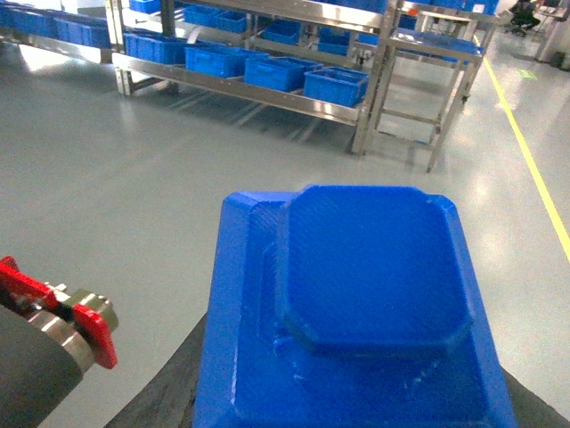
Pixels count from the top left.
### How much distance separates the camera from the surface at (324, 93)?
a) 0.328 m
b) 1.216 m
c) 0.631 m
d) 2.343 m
d

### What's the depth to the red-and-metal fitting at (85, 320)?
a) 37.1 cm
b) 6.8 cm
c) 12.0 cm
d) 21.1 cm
a

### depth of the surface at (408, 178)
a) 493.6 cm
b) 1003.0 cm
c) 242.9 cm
c

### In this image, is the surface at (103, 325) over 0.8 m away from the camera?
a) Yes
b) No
b

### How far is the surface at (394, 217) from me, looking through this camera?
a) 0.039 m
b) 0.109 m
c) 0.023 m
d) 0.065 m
d

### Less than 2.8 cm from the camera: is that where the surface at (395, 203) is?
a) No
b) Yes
a

